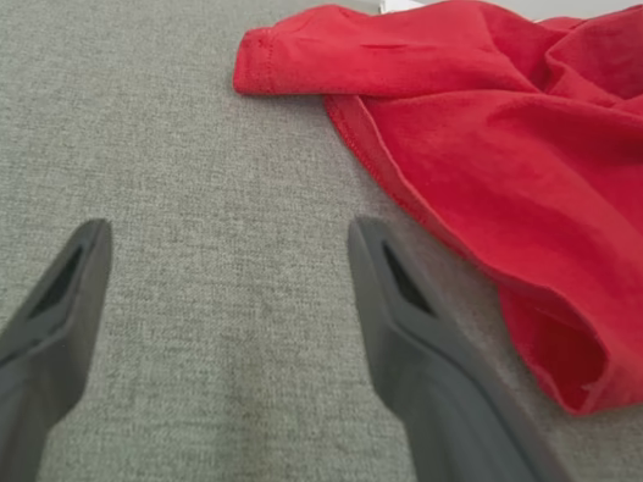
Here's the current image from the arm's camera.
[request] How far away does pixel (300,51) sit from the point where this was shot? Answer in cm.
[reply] It's about 22.4 cm away.
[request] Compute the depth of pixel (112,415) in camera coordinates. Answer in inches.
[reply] Estimated at 5.3 in.
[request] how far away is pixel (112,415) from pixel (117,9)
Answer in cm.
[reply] Somewhere around 21.6 cm.
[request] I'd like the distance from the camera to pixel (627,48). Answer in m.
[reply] It's about 0.254 m away.
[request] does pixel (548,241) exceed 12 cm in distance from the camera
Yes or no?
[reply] yes
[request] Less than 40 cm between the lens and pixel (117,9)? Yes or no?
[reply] yes
